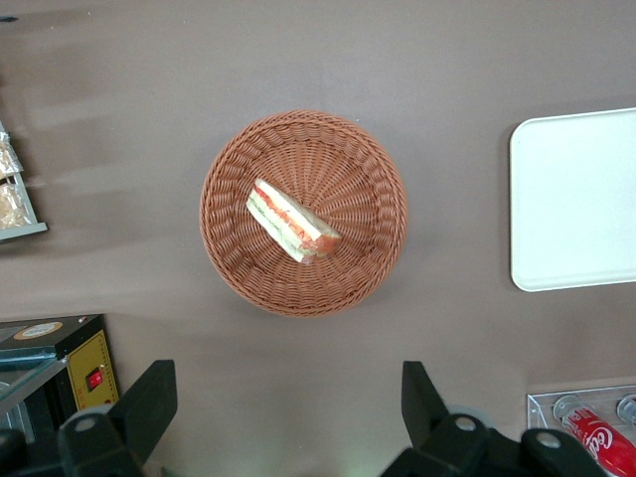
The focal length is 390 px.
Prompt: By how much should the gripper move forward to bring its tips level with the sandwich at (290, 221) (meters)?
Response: 0.343

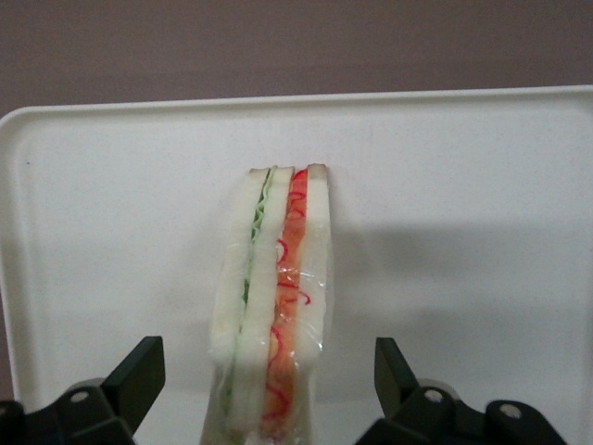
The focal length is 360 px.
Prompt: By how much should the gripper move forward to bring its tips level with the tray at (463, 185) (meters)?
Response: 0.060

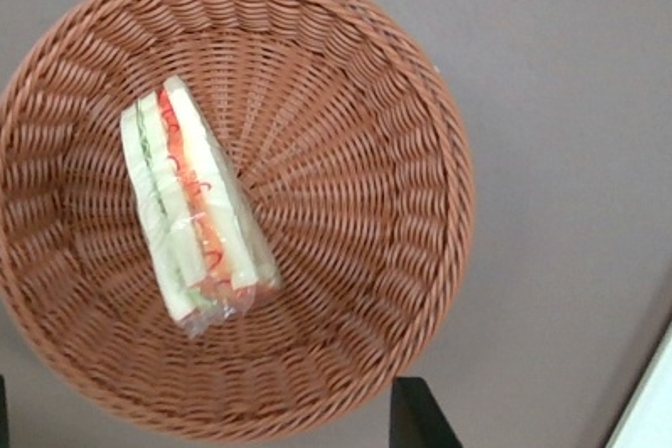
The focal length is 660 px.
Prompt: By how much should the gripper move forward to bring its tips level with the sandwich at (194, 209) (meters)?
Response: 0.179

